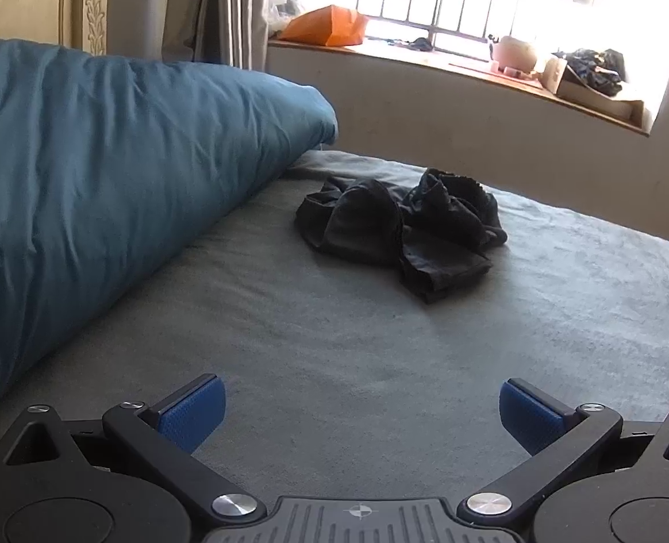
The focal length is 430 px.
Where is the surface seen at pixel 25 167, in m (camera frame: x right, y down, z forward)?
(-0.283, -0.095, 0.309)

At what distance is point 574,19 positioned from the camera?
1.534m

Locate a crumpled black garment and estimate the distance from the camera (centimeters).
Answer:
(404, 229), 55.3 centimeters

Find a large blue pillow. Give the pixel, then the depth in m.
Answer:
(45, 200), 0.311 m

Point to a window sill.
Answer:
(476,68)

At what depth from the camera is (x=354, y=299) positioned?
47.8cm

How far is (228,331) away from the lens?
0.412 m

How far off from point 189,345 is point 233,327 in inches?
1.93

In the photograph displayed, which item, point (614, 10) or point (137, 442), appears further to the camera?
point (614, 10)

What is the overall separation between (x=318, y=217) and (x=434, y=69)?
990 millimetres

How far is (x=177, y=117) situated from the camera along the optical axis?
1.528 ft

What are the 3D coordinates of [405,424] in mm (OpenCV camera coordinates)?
(59, 130, 345)

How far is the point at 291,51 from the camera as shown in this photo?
134.2cm

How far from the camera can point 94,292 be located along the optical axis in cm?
34.8

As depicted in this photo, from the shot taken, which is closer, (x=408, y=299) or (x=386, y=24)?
(x=408, y=299)

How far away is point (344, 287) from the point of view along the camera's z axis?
0.495m

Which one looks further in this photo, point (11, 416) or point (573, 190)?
point (573, 190)

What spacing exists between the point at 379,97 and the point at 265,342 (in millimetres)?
1180

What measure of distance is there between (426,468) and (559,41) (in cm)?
199.1

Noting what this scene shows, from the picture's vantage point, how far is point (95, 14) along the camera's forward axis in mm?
822

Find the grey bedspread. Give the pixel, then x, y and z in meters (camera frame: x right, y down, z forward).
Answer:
(361,350), at (0.026, 0.077, 0.415)
